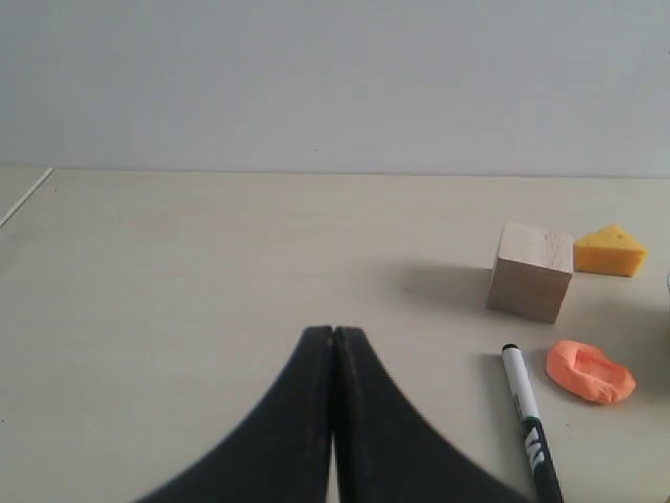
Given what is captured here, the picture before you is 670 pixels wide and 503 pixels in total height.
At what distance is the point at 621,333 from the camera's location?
46.0cm

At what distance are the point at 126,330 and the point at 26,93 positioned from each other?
0.353 m

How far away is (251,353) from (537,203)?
1.313 ft

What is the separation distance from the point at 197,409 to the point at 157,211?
0.287 m

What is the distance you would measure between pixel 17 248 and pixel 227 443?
56.6 cm

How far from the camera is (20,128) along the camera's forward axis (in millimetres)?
648

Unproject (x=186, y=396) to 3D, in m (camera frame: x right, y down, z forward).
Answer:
(-0.112, 0.129, 0.397)

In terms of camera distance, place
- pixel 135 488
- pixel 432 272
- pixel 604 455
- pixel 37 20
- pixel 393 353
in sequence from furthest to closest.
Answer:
pixel 37 20, pixel 432 272, pixel 393 353, pixel 604 455, pixel 135 488

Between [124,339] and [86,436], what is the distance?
9.2cm

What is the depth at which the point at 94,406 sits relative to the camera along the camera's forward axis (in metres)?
0.389

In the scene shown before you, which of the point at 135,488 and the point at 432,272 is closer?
the point at 135,488

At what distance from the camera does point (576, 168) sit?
683mm

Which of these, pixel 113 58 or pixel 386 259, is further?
pixel 113 58

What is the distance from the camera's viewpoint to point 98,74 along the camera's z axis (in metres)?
0.607

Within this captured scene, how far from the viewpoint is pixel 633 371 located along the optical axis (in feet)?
1.394

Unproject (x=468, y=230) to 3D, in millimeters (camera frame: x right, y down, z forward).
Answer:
(154, 2, 586)

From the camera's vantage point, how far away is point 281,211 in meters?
0.611

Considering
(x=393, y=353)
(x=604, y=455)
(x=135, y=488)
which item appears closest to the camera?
(x=135, y=488)

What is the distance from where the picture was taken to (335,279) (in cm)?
51.1

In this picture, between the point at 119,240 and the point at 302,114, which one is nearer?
the point at 119,240

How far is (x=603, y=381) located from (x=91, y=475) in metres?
0.375

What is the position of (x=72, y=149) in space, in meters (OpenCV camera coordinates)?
(-0.333, -0.101, 0.665)

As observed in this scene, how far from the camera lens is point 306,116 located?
0.639 meters
